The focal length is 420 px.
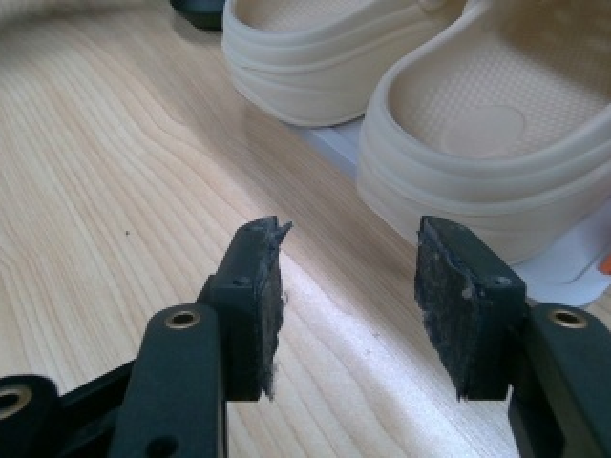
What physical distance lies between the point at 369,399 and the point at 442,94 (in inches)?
4.96

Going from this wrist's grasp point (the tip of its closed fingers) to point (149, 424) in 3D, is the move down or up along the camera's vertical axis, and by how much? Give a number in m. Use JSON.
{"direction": "down", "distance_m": 0.018}

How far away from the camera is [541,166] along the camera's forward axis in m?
0.125

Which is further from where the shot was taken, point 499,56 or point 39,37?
point 39,37

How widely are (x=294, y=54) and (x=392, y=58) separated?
50 mm

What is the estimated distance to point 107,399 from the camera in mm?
66

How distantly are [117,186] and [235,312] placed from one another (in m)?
0.183

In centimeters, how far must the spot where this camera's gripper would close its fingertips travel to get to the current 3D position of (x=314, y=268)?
7.6

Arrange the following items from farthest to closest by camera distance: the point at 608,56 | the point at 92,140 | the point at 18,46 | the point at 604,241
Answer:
the point at 18,46
the point at 92,140
the point at 608,56
the point at 604,241

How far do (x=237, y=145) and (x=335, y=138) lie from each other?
0.186ft

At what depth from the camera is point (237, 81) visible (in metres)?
0.215

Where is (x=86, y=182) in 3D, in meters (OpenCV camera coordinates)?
(-0.122, -0.026, 0.234)

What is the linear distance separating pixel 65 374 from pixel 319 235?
0.123m

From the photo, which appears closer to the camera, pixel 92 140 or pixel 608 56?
pixel 608 56

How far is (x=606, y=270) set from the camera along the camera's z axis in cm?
15.6

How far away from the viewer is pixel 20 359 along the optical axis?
179 mm

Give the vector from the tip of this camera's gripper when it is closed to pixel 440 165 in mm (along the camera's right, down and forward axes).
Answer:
(31, -27, 17)

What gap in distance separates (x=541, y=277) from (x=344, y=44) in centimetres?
12.9

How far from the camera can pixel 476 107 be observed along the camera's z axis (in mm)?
171

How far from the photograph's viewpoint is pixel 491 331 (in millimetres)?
74

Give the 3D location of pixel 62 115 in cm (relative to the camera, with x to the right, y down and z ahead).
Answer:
(-15.7, -7.3, 27.0)

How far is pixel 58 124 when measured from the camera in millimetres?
265

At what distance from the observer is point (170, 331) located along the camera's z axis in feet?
0.226

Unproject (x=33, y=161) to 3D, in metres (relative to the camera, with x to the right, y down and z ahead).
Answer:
(-0.161, -0.040, 0.249)

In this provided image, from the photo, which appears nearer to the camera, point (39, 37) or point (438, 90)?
point (438, 90)

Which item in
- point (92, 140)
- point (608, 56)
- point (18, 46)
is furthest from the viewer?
point (18, 46)

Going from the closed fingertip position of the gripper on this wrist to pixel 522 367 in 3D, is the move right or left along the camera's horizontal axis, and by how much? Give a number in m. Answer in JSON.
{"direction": "right", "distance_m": 0.026}
